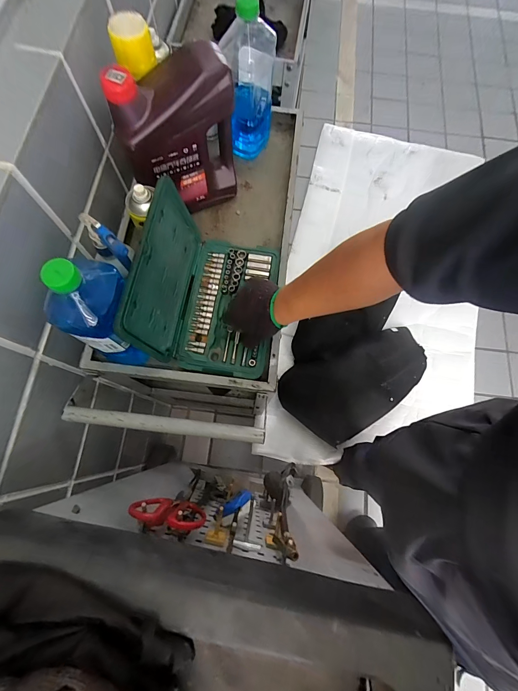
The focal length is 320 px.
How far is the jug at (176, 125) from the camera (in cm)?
60.0
